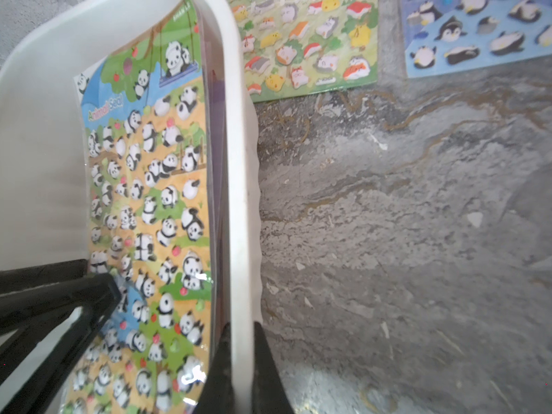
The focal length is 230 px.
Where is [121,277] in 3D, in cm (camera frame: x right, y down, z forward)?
(-8.3, 3.5, 11.5)

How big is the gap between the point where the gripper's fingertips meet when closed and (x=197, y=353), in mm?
24

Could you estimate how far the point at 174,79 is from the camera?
0.336 feet

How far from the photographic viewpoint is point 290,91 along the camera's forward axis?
140mm

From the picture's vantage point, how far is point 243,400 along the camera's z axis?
0.207ft

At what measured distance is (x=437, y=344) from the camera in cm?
10.9

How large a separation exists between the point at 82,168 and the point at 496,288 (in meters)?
0.225

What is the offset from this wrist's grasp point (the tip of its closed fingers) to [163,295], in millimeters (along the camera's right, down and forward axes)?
(-41, -11, 9)

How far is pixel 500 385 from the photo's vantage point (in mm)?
103

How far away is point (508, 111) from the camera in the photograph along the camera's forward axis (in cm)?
11.3

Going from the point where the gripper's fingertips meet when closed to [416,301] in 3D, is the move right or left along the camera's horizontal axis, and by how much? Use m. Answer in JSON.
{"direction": "right", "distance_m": 0.074}

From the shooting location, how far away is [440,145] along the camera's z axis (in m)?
0.118

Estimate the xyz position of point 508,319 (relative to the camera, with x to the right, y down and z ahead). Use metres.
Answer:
(0.091, 0.041, 0.105)

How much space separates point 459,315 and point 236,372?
0.322ft

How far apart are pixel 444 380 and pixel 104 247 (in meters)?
0.176

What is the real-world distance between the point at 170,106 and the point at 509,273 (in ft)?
0.518

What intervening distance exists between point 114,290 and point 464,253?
16.8cm

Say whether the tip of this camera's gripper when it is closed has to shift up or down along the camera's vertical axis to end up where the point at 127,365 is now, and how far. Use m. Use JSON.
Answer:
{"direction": "down", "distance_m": 0.025}

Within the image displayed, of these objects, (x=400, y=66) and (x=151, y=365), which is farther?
(x=400, y=66)

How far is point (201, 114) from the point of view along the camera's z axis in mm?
98

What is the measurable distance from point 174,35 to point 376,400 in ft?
0.598

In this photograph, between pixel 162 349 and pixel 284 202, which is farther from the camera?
pixel 284 202

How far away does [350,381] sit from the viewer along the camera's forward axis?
11.6cm

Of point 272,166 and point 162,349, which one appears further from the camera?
point 272,166

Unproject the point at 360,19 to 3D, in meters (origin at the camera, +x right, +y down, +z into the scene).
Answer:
(0.045, -0.096, 0.133)
